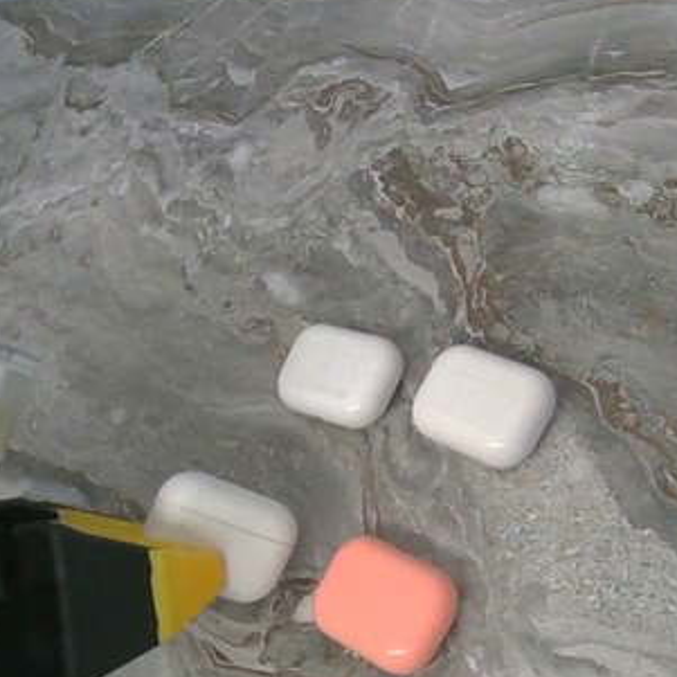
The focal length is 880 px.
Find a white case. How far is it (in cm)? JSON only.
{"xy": [196, 509], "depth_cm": 36.0}
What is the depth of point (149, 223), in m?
0.527
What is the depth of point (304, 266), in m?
0.461
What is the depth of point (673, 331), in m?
0.362
